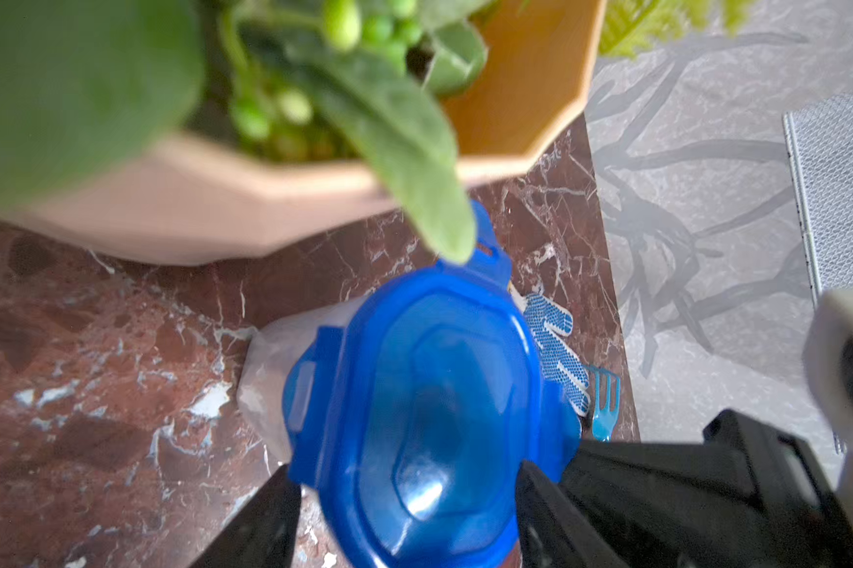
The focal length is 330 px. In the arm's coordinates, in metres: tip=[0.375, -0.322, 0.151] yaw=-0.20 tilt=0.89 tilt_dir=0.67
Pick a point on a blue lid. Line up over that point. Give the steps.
Blue lid: pixel (426, 407)
Where the gripper would land: (405, 479)
Offset right in the image ≈ 0.002 m
Offset up in the image ≈ 0.019 m
Image right, in the arm's axes = (cos(yaw), sin(yaw)) = (cos(-0.20), sin(-0.20)) = (0.980, -0.199)
Image up, in the arm's axes = (-sin(yaw), cos(yaw)) = (0.199, 0.980)
Move = offset right · image right + offset up · image up = 0.002 · (0.980, -0.199) + 0.019 · (0.199, 0.980) = (0.006, 0.018) m
New position = tip + move = (0.375, -0.322) + (0.006, 0.018) = (0.381, -0.304) m
Distance to move = √(0.006² + 0.018²) = 0.019 m
Lined up to begin with (within 0.02 m)? 0.019 < 0.02, so yes
